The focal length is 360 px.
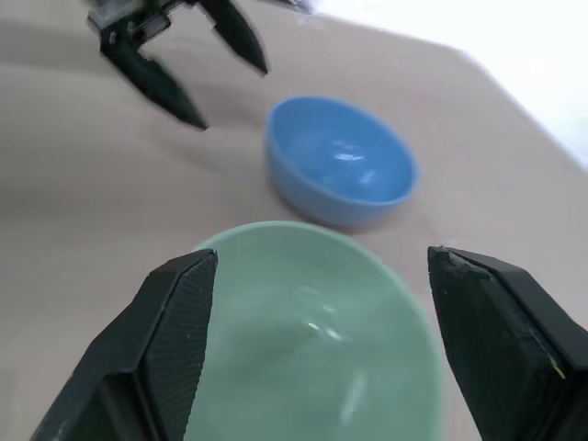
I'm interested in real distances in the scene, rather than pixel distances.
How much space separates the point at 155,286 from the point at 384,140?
0.302 metres

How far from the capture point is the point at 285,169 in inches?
9.99

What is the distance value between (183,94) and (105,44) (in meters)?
0.057

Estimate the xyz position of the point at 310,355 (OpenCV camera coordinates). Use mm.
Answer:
(13, 83, 223)

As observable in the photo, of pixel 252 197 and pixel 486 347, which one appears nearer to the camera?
pixel 486 347

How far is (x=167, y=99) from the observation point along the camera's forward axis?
0.241 meters

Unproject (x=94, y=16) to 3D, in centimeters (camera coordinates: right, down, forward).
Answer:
(-12.6, -13.2, 23.1)

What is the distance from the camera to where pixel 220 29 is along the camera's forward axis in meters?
0.286

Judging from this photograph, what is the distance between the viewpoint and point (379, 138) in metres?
0.338

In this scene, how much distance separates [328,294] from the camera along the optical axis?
0.232 m

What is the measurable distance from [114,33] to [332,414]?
0.895ft

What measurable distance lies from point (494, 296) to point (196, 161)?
0.263 meters

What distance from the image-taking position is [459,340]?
0.270ft

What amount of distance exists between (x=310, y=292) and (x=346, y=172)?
0.460ft

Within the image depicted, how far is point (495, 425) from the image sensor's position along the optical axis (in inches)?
2.71

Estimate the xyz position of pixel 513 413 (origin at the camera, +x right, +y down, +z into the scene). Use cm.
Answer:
(4.0, 3.4, 6.4)

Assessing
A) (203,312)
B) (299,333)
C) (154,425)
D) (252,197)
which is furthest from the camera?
(252,197)

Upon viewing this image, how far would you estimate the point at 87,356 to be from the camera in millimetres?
61

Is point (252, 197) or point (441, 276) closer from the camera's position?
point (441, 276)

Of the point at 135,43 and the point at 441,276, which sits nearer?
the point at 441,276

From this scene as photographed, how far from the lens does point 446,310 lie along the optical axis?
0.090 meters

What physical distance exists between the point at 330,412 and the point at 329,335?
0.044 meters

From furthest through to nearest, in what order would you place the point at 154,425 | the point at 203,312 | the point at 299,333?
1. the point at 299,333
2. the point at 203,312
3. the point at 154,425
